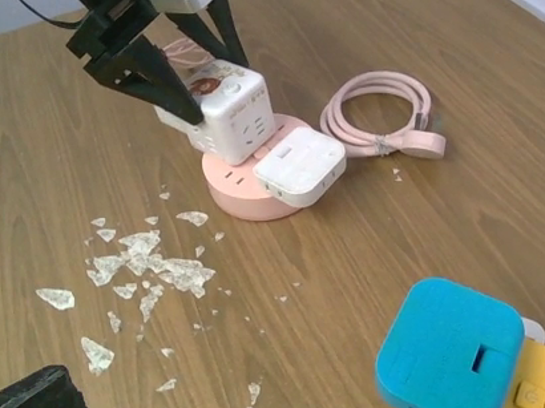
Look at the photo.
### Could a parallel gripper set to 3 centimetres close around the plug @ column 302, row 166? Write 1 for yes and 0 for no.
0

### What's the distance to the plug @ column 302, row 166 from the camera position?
40 centimetres

